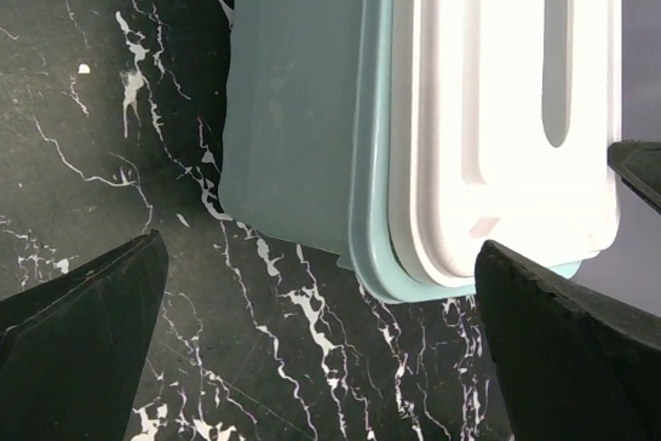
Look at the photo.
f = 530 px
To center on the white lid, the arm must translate right.
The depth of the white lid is 22.2 cm.
